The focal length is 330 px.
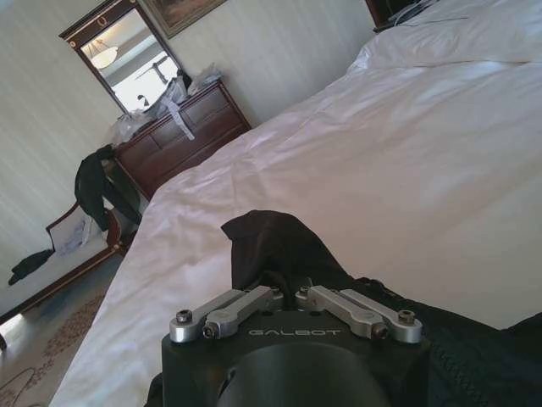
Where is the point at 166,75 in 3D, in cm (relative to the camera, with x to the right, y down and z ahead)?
(-93.9, -121.7, 308.8)

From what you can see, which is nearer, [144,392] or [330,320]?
[330,320]

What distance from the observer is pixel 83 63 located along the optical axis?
2988mm

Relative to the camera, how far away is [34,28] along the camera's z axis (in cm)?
285.4

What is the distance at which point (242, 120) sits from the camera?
114.61 inches

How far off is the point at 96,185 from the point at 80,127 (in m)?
0.959

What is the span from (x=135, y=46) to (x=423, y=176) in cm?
317.9

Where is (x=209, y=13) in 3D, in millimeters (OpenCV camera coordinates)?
(-522, -1752, 3005)

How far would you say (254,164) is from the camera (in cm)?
104.8

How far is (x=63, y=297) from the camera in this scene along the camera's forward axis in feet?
10.931

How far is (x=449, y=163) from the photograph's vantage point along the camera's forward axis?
47.9 centimetres

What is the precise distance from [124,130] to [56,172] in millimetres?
1028

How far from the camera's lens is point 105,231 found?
2.795 meters

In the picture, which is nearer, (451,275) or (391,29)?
(451,275)

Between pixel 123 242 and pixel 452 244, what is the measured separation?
9.703ft

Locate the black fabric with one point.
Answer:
(262, 242)

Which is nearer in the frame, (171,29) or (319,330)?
(319,330)

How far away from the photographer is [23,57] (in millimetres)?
2913
